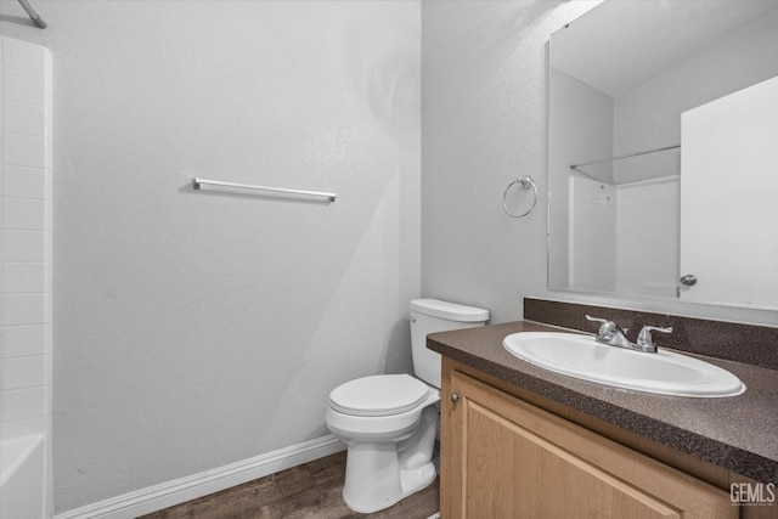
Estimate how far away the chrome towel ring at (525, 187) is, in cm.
134.9
